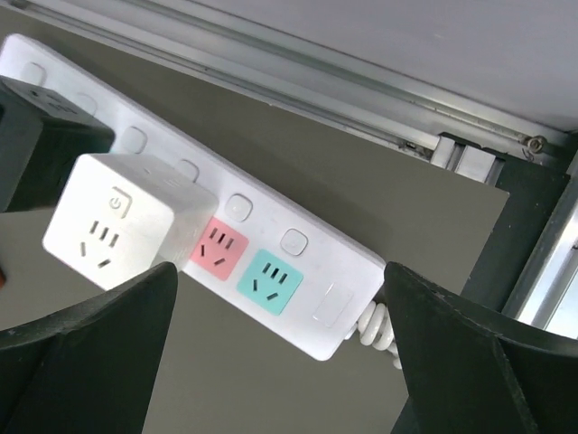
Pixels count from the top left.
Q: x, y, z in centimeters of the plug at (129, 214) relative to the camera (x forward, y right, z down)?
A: (17.4, -7.9, -0.3)
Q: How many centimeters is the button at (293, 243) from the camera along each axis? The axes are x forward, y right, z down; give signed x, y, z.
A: (22.4, 0.3, 1.5)
